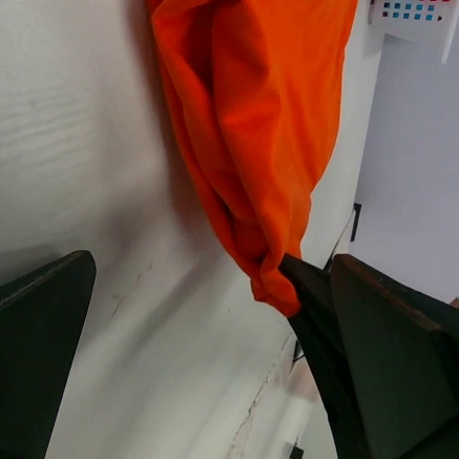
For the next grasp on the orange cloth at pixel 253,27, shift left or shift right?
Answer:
right
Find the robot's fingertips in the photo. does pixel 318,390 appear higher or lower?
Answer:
lower
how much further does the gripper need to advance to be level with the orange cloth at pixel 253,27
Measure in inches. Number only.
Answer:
2.2
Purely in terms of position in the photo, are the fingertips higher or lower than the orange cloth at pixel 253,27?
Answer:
lower
